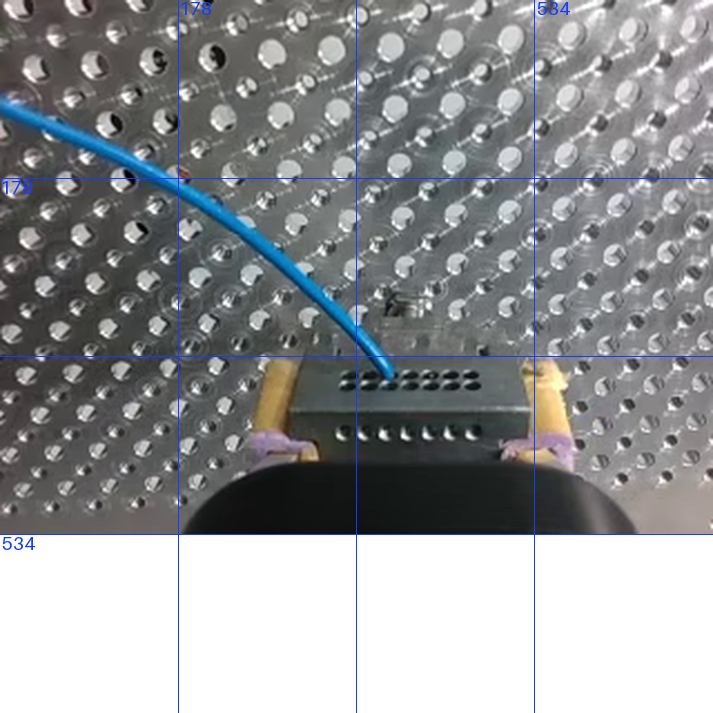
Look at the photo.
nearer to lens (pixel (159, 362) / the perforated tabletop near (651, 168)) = perforated tabletop near (651, 168)
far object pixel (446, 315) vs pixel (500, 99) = pixel (446, 315)
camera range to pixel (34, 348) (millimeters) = 281
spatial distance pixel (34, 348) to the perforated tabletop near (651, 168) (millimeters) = 249
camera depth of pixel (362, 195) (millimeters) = 246
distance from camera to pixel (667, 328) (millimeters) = 260
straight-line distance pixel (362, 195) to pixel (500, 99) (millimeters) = 59
